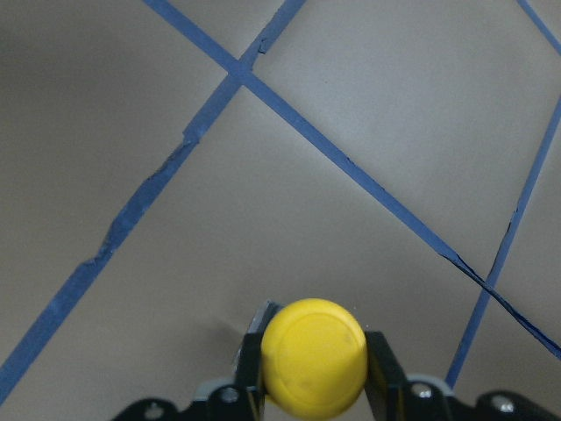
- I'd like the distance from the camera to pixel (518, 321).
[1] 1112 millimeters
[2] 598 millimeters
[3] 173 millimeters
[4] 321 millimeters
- [4] 321 millimeters
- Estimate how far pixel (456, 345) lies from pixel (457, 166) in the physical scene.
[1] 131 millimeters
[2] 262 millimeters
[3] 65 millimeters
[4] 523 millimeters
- [1] 131 millimeters
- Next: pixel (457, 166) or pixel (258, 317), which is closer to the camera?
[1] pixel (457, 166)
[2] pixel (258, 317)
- [2] pixel (258, 317)
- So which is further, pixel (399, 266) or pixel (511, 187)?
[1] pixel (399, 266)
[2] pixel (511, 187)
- [2] pixel (511, 187)
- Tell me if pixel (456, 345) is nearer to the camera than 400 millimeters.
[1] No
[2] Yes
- [2] Yes
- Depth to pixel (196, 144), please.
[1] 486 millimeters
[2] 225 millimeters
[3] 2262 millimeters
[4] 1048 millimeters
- [2] 225 millimeters
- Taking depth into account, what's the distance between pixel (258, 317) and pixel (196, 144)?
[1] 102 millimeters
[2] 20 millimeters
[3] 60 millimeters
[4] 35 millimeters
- [1] 102 millimeters
